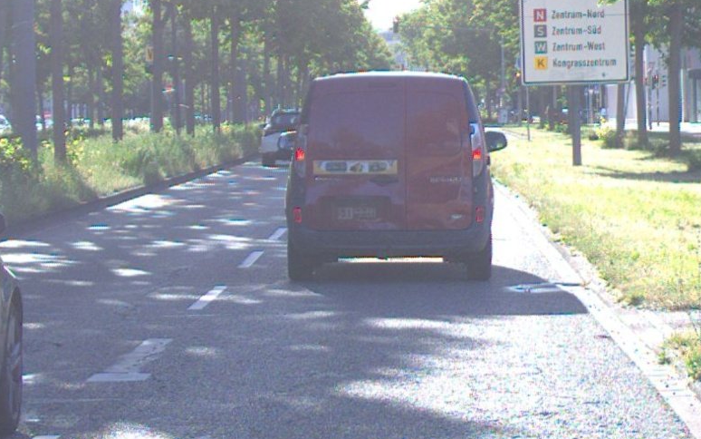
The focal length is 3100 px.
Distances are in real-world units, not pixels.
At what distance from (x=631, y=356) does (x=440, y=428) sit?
4520 millimetres

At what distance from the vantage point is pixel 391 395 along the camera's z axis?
16.7m

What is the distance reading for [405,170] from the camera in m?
25.4

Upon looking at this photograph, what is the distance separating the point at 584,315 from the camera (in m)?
23.5

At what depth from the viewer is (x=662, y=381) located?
679 inches

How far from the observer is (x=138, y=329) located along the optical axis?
861 inches

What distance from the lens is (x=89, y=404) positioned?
16.3 meters

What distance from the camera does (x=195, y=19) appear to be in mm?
72980

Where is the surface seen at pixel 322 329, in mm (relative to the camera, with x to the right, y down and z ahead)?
(-191, 767, 21925)

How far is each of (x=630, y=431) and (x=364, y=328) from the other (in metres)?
7.39

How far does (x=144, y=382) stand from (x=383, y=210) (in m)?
7.91

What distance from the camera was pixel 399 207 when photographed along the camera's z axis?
25.4m

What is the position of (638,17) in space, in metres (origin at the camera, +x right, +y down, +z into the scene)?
(6.33, -4.40, 67.93)

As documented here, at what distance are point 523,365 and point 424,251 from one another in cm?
667

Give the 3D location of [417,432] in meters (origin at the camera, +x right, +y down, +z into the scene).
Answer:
(0.31, 0.99, 14.66)

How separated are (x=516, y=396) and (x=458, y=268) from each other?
9181 millimetres

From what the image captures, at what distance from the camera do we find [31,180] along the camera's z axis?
41.9 metres
